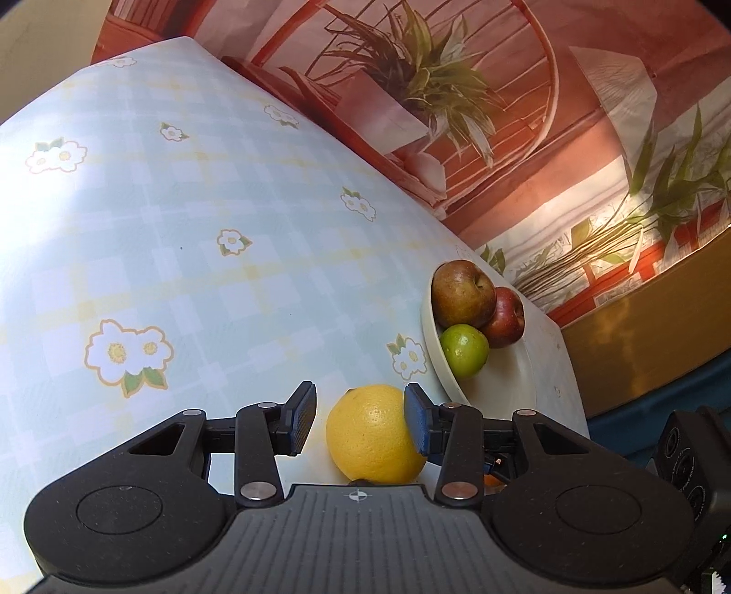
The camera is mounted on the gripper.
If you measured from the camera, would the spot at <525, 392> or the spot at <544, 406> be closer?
the spot at <525, 392>
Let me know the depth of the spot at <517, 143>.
45.9 centimeters
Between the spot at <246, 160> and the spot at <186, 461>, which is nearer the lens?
the spot at <186, 461>
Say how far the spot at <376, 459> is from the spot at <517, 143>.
51.8 centimeters
